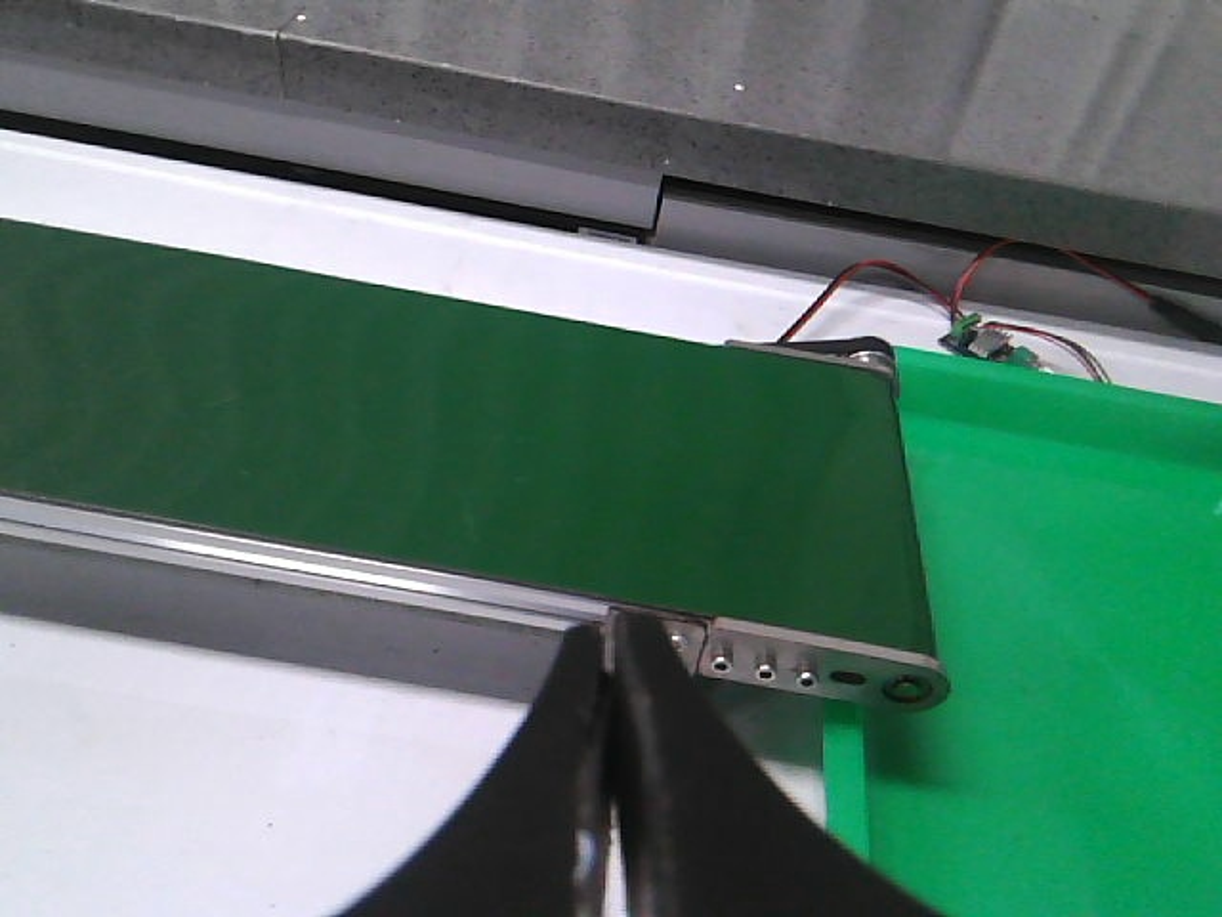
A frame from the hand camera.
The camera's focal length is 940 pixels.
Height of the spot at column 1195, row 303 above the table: 0.023 m
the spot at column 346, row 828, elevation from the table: 0.000 m
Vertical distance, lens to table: 0.315 m
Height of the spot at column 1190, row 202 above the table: 0.089 m
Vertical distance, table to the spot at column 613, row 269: 0.000 m
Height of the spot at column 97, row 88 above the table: 0.040 m
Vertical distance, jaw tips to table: 0.212 m
